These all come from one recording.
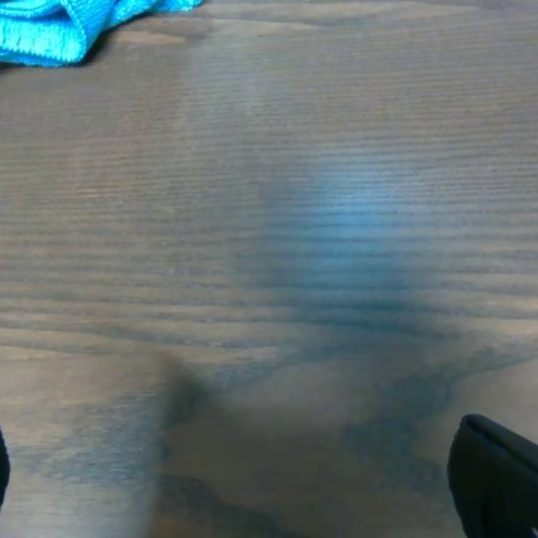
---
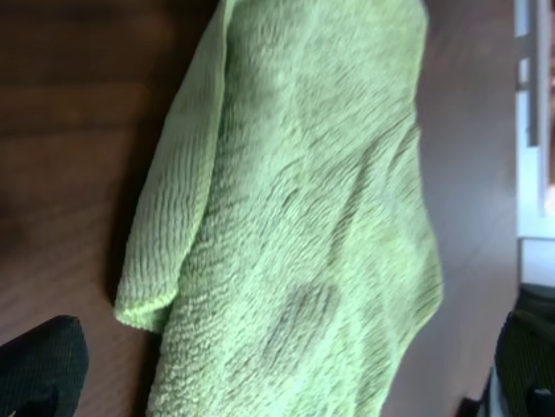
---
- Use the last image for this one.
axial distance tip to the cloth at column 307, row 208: 11.8 centimeters.
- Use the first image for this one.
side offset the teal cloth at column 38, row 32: Left 9.6 centimeters.
